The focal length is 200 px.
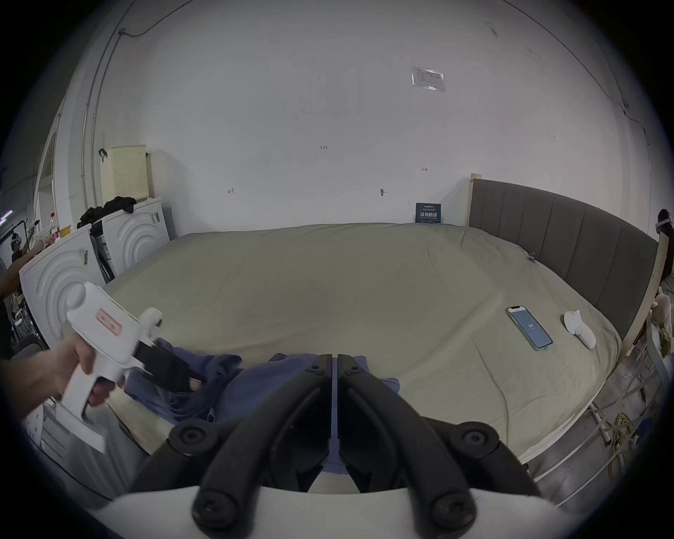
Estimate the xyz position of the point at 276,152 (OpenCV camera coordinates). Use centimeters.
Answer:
(-36.2, -70.6, 103.6)

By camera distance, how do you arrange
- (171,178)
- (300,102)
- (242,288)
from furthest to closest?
(171,178) → (300,102) → (242,288)

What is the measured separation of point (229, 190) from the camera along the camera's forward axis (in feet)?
3.735

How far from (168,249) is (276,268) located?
868 millimetres

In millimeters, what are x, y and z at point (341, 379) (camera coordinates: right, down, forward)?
(2, 49, 82)

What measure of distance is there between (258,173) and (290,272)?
86.8cm

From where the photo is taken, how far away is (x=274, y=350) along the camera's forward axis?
0.328 meters

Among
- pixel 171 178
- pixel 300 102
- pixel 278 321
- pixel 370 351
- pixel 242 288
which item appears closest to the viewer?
pixel 370 351

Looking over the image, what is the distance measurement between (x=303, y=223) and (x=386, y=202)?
0.531 metres

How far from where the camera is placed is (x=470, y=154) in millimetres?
961

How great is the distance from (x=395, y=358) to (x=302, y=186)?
3.587 feet

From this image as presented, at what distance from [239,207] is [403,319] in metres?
1.235

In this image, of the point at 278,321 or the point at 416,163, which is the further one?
the point at 416,163

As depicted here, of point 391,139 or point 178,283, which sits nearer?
point 178,283

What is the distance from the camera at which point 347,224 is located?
112.1 cm

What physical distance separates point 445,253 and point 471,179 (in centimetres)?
74.7

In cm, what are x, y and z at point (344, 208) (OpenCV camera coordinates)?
(4.8, -37.6, 117.6)

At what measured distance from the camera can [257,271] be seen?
59.9 centimetres

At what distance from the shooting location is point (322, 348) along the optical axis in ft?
1.098

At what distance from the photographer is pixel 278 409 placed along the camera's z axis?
5.7 cm

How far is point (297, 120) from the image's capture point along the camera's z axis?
0.945 meters

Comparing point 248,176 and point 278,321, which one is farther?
point 248,176

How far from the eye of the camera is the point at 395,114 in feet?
2.969
